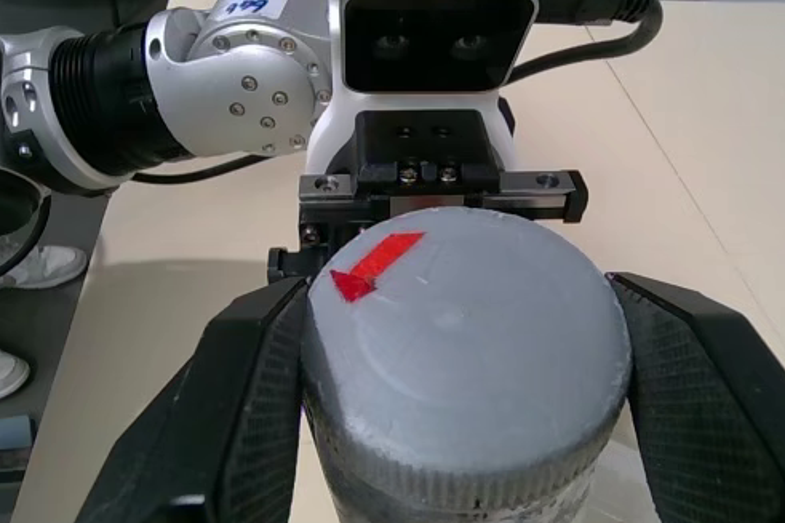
Ignore everything else; how wide is the grey lid (inches)? Number only.
1.8
Tell me how far into the scene the grey lid sits, measured from the camera. (Unit: inches) Number only.
3.2
